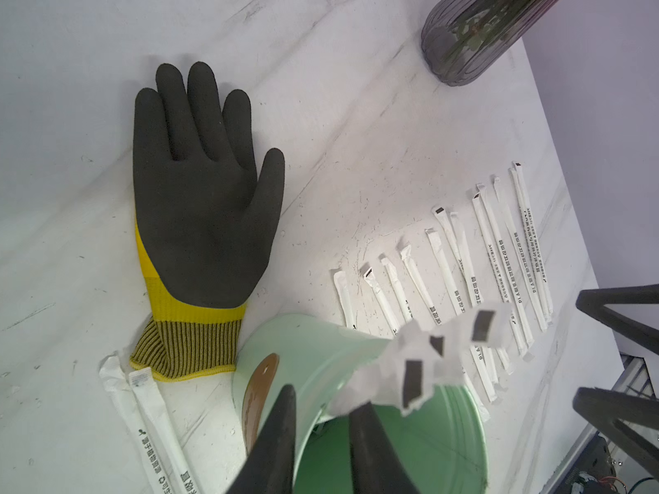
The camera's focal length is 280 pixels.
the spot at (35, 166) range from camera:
0.195 meters
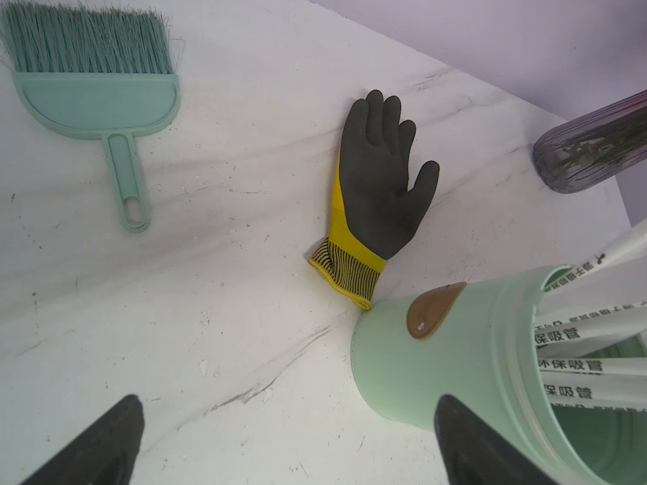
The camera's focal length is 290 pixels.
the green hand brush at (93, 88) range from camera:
0.222 meters
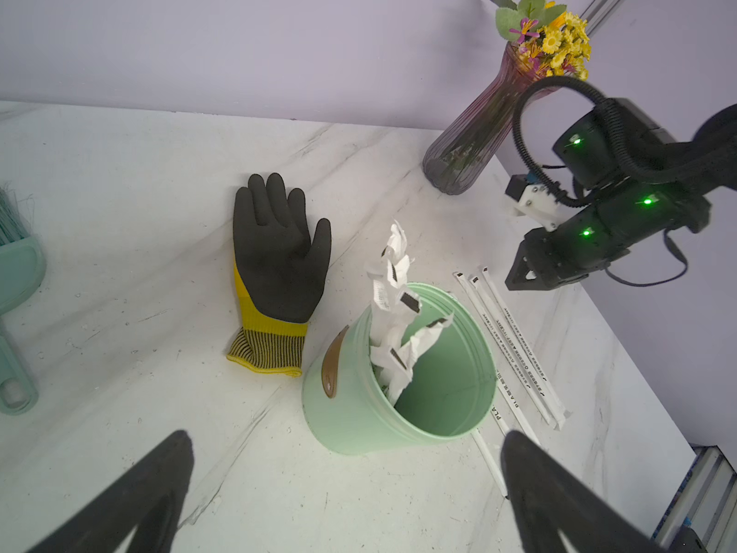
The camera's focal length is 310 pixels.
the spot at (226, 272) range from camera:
0.339 meters
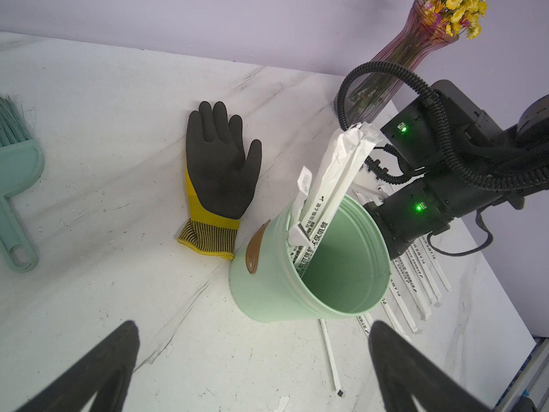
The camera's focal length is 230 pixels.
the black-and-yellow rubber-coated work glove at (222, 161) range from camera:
0.341 meters
